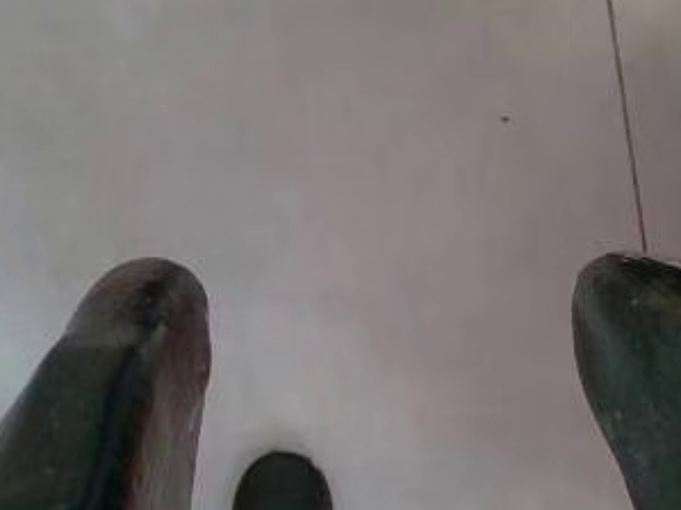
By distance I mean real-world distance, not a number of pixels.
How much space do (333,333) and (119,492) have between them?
59.1 cm

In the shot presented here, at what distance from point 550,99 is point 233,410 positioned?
32.3 cm

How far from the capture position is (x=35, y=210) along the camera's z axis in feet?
2.18

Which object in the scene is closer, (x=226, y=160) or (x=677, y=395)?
(x=677, y=395)

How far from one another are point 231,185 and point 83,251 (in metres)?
0.12

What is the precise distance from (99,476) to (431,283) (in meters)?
0.60

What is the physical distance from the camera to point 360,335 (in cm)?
65.1

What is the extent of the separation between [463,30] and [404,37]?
0.04 metres

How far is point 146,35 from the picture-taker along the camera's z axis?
0.68 metres

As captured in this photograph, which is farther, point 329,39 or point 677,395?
point 329,39

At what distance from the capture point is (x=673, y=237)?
653mm

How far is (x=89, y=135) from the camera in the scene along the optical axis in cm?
67.2

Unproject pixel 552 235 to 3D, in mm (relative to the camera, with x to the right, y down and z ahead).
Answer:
(150, -15, 657)

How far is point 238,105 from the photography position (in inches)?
26.50

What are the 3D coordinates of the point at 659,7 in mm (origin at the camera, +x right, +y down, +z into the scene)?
(233, -182, 672)

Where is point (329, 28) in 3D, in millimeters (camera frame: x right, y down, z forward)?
(-9, -171, 679)

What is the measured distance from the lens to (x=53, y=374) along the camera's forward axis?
0.07 metres

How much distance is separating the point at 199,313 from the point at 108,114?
608mm

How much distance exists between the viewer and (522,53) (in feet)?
2.21

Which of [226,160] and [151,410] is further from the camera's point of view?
[226,160]

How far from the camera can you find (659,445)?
0.09m
